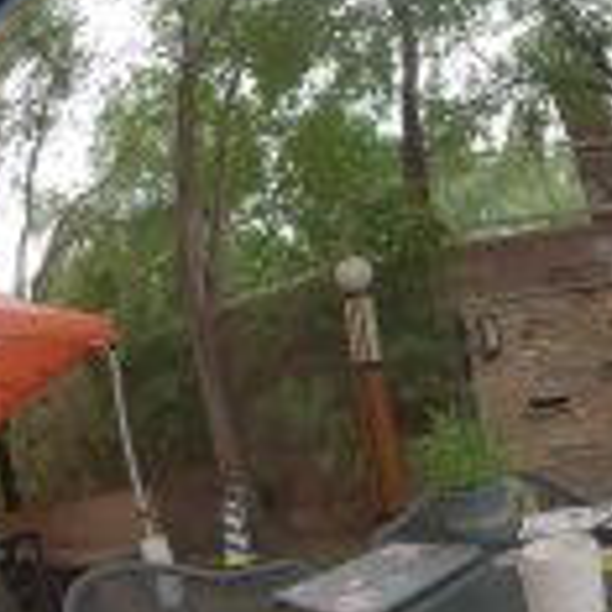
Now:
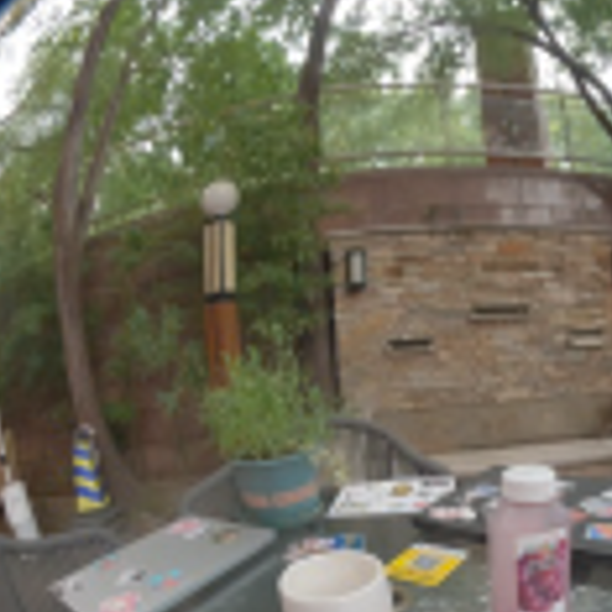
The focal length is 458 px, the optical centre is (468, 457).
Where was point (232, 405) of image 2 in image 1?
[440, 448]
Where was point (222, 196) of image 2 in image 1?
[356, 271]
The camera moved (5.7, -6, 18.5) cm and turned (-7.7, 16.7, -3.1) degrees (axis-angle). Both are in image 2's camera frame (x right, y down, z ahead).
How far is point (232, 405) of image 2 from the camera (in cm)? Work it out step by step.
Same point in image 1: (440, 448)
Lens distortion: too large to triangulate
Depth ≈ 61.7 cm
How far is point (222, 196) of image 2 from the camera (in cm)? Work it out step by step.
Same point in image 1: (356, 271)
Lens distortion: too large to triangulate
Depth ≈ 199.9 cm
